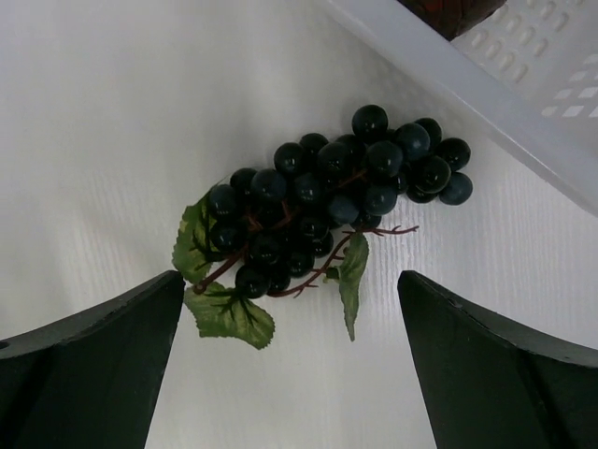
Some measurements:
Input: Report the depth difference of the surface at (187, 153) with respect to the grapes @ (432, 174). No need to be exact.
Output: about 33 mm
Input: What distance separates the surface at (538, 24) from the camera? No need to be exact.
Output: about 191 mm
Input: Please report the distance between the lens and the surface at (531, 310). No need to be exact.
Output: about 217 mm
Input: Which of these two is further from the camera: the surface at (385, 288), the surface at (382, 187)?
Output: the surface at (385, 288)
